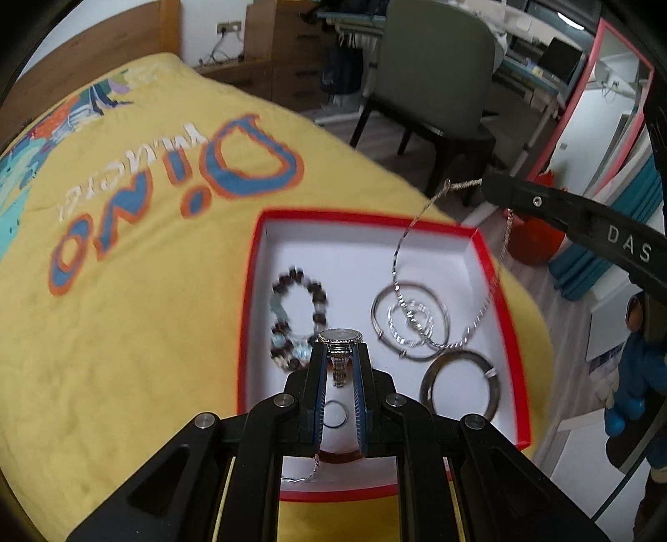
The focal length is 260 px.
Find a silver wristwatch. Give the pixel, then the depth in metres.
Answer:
(339, 339), 0.128 metres

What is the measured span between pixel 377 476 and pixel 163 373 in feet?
0.554

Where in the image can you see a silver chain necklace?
(396, 286)

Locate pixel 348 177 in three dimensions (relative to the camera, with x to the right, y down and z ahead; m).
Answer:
(0.012, -0.131, 0.298)

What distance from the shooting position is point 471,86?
0.491 meters

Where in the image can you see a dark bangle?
(458, 387)

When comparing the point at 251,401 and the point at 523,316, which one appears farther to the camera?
the point at 523,316

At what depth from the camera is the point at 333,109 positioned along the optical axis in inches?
58.17

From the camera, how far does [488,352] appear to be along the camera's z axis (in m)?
0.196

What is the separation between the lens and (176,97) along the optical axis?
43.7cm

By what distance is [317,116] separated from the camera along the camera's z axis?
141.1 centimetres

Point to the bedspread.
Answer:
[146,292]

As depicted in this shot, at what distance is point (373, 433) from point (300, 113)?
71.86 inches

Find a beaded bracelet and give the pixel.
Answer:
[291, 316]

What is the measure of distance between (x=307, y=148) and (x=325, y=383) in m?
0.326

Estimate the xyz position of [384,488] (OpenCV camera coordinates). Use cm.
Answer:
(2.7, 12.2, 11.6)

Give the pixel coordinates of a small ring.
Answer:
(333, 414)

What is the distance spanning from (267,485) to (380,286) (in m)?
0.184

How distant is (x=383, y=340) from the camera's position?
19.1cm

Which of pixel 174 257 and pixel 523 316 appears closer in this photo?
pixel 174 257

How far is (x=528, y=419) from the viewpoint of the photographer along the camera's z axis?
0.136 m

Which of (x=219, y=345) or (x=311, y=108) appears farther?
(x=311, y=108)

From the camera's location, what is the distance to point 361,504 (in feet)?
0.406
